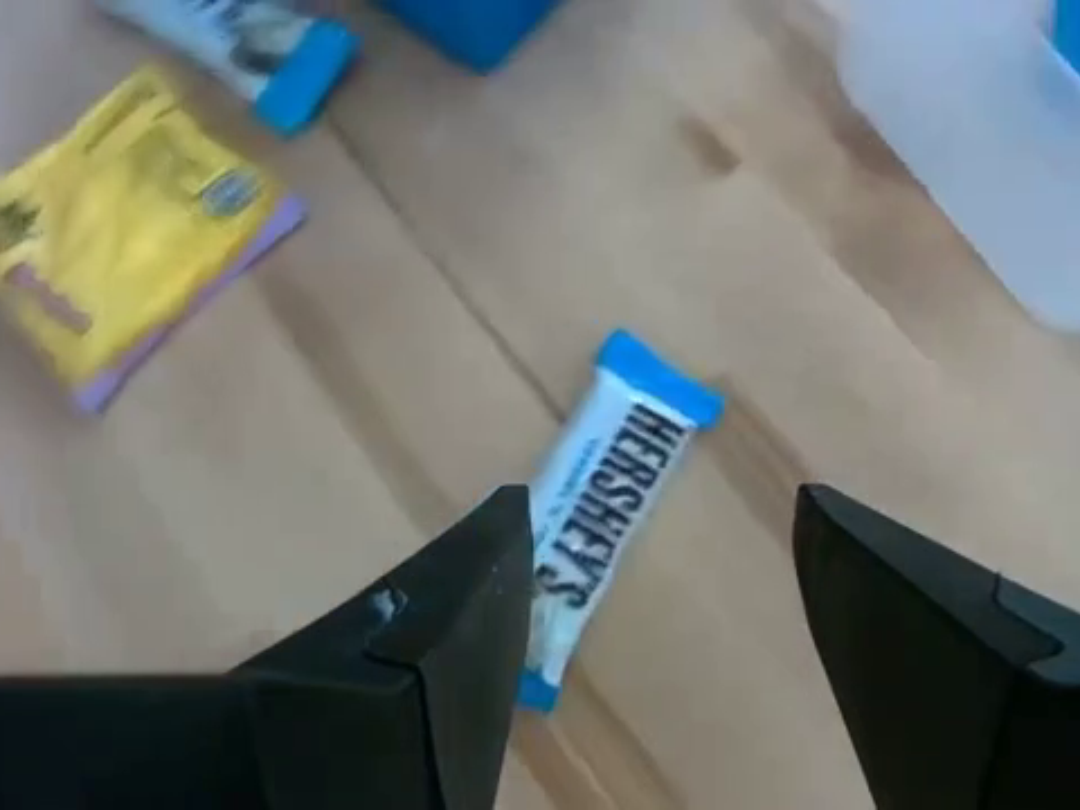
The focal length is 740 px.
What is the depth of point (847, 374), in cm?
19.1
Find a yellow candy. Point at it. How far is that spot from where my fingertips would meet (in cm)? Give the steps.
Where the fingertips would meet: at (683, 524), depth ≈ 10.9 cm
Yellow candy: at (100, 235), depth ≈ 19.0 cm
Ahead = object depth - fingertip depth = 19.0 - 10.9 = 8.1 cm
Right of the fingertips ≈ -14.4 cm
Down from the fingertips ≈ -6.1 cm
Straight-line distance = √(ahead² + right² + down²) = √(8.1² + (-14.4)² + (-6.1)²) = 17.6 cm
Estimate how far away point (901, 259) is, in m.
0.199
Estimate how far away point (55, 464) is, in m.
0.194
